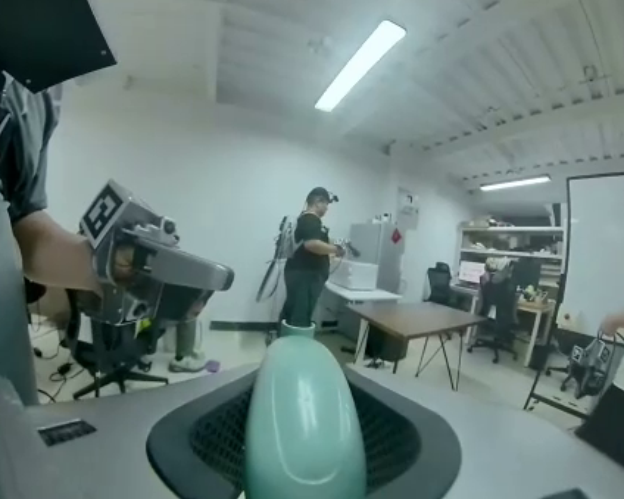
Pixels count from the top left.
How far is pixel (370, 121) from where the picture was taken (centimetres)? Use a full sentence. In this image, the depth of pixel (370, 121) is roughly 347.7 centimetres.
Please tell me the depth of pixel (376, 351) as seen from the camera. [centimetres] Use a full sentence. The depth of pixel (376, 351) is 278.7 centimetres.
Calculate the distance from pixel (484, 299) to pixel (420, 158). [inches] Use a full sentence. In the real scene, pixel (484, 299) and pixel (420, 158) are separated by 118.7 inches, point to point.
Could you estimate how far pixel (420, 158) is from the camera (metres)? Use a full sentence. Pixel (420, 158) is at a depth of 4.245 metres.
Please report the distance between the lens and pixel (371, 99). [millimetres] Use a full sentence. Relative to the camera, pixel (371, 99) sits at a depth of 2708 millimetres.
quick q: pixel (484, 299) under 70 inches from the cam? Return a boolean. false
